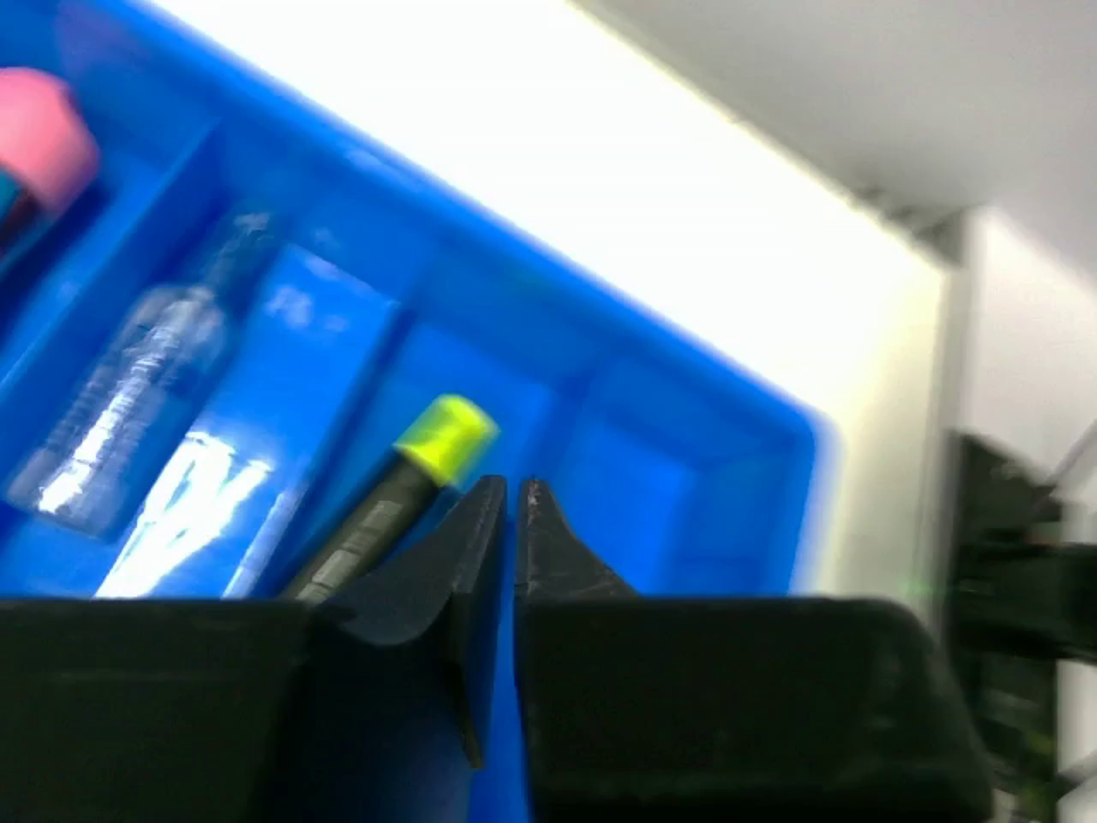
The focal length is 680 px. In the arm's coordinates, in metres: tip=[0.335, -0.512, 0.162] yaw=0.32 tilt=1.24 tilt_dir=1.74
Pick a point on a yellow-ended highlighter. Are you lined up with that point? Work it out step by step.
Yellow-ended highlighter: at (396, 496)
Going straight down, the gripper lands at: (383, 562)
Error right in the image ≈ 0.000 m
Error up in the image ≈ 0.023 m
Image right, in the arm's axes = (cos(yaw), sin(yaw)) = (cos(0.32), sin(0.32)) = (0.949, 0.315)
Image up, in the arm's axes = (-sin(yaw), cos(yaw)) = (-0.315, 0.949)
Move = error right * image right + error up * image up = 0.000 * (0.949, 0.315) + 0.023 * (-0.315, 0.949) = (-0.007, 0.022) m
New position = tip + move = (0.335, -0.512) + (-0.007, 0.022) = (0.328, -0.490) m
Distance to move = sqrt((-0.007)^2 + 0.022^2) = 0.023 m
Lined up (within 0.02 m)? 0.023 >= 0.02, so no
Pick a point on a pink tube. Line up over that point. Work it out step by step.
Pink tube: at (45, 146)
Going straight down, the gripper lands at: (383, 562)
Error right in the image ≈ -0.134 m
Error up in the image ≈ 0.129 m
Image right, in the arm's axes = (cos(yaw), sin(yaw)) = (cos(0.32), sin(0.32)) = (0.949, 0.315)
Image up, in the arm's axes = (-sin(yaw), cos(yaw)) = (-0.315, 0.949)
Move = error right * image right + error up * image up = -0.134 * (0.949, 0.315) + 0.129 * (-0.315, 0.949) = (-0.168, 0.080) m
New position = tip + move = (0.335, -0.512) + (-0.168, 0.080) = (0.167, -0.432) m
Distance to move = sqrt((-0.168)^2 + 0.080^2) = 0.186 m
Lined up before moving (within 0.02 m)? 0.186 >= 0.02, so no
